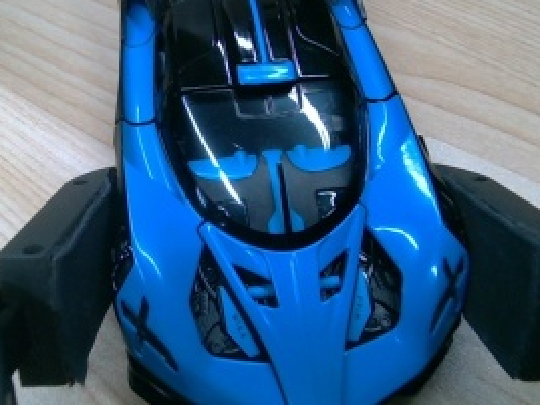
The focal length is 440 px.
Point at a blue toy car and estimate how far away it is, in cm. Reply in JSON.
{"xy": [291, 273], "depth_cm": 7.0}
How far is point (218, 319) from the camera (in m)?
0.07
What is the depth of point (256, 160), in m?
0.08
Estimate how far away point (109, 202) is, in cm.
8.1
